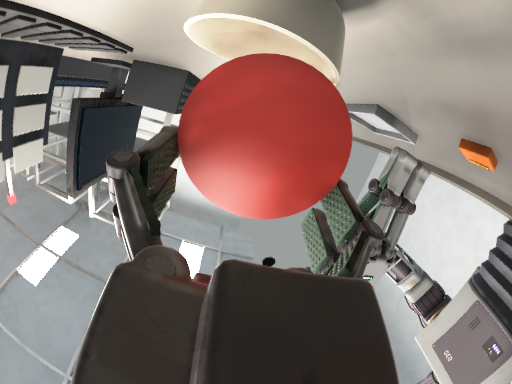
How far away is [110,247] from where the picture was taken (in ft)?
12.072

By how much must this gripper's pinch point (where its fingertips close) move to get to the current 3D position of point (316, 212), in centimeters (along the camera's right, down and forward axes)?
(4.9, 1.8, 1.0)

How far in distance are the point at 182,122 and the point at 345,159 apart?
0.099 metres

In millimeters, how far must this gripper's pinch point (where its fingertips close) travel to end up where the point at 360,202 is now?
143

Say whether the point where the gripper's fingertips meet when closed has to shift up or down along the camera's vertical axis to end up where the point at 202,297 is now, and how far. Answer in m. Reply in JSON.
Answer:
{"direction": "down", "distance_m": 0.028}

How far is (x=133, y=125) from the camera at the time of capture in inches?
47.91

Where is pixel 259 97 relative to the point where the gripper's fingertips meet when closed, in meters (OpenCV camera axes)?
(0.006, -0.046, -0.037)

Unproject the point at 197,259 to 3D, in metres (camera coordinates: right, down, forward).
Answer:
(-1.393, 1.608, 4.558)

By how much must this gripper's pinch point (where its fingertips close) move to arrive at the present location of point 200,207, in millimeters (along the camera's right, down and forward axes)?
(-1700, 479, 5980)

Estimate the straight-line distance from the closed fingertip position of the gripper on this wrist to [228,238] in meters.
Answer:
5.992

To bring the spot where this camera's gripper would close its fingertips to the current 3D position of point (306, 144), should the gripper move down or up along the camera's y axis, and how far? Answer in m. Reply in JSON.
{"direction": "up", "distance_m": 0.024}

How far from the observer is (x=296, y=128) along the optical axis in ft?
0.353

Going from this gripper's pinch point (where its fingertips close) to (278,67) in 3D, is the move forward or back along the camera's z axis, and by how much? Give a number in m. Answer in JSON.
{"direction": "back", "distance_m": 0.045}

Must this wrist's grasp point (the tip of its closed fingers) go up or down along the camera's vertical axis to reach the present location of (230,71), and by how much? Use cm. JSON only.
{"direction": "up", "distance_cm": 5.9}

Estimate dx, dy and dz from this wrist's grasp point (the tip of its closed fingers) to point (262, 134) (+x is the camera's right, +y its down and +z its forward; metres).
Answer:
(0.008, -0.028, -0.026)

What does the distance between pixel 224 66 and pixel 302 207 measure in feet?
0.324

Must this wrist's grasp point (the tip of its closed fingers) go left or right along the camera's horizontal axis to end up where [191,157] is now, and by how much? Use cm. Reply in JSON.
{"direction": "left", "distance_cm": 3.4}

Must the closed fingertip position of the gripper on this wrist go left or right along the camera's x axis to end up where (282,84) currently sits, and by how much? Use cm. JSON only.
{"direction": "right", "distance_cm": 1.8}

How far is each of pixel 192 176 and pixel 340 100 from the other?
0.099m

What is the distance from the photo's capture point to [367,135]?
22.93 inches
